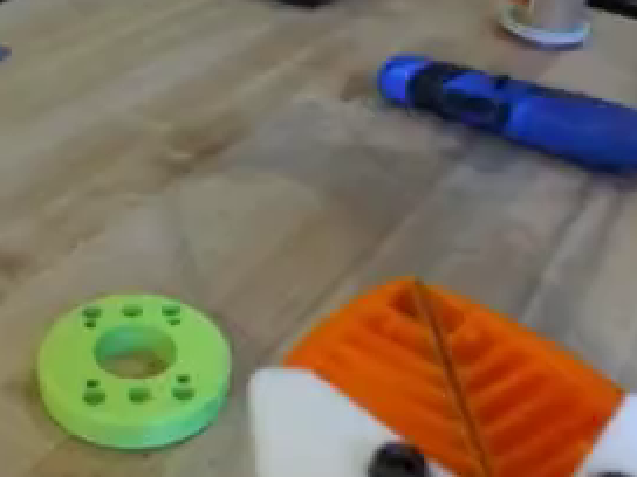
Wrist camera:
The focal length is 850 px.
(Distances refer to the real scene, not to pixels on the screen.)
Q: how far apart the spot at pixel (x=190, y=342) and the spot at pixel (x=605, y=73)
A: About 0.533 m, straight-line.
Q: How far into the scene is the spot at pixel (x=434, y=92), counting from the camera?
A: The depth is 0.650 m.
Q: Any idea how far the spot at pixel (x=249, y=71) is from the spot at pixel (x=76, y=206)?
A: The distance is about 0.249 m.
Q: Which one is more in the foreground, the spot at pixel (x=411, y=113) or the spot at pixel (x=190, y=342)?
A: The spot at pixel (x=190, y=342) is closer.
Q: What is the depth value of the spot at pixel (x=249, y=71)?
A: I'd estimate 0.705 m.
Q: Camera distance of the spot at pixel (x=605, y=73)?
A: Estimated at 0.784 m.
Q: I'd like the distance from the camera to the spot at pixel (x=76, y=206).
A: I'd say 0.506 m.
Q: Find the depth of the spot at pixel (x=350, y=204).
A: Its depth is about 0.549 m.
